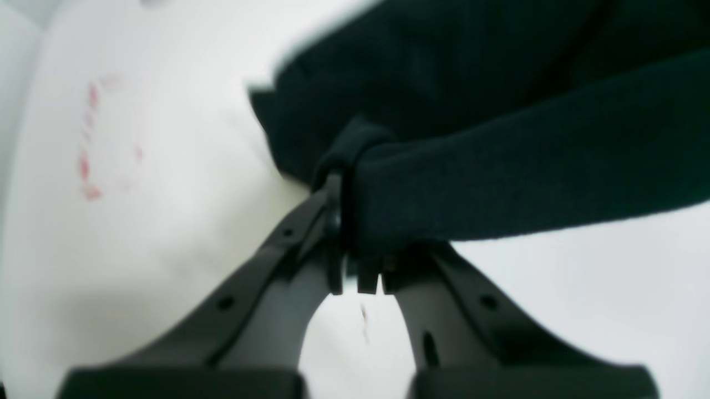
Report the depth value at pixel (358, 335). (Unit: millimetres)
227
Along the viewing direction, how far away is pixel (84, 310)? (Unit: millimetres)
326
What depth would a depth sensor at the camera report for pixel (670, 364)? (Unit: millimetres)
167
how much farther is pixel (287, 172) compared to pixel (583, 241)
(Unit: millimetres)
83
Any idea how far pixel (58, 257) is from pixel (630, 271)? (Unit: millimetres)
559
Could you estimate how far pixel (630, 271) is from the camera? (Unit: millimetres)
183
